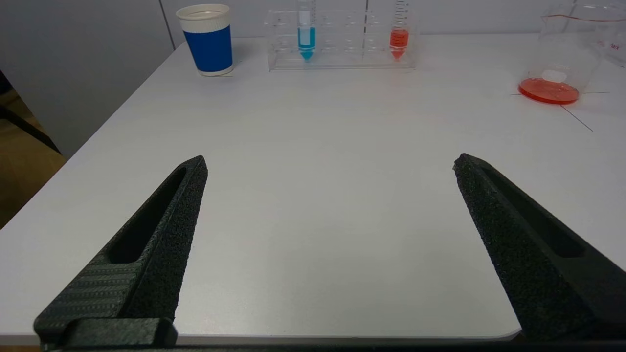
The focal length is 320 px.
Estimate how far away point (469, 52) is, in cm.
56.6
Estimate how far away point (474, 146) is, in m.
0.356
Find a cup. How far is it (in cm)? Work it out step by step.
Pixel: (205, 18)
Endpoints: (187, 41), (230, 38)
Span in pixels = √((230 − 187)² + (41 − 38)²) = 43 px
Physical span ≈ 6.4 cm
Depth = focal length × physical span / span in pixels = 320 × 6.4 / 43 = 47.6 cm
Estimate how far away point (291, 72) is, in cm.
51.4
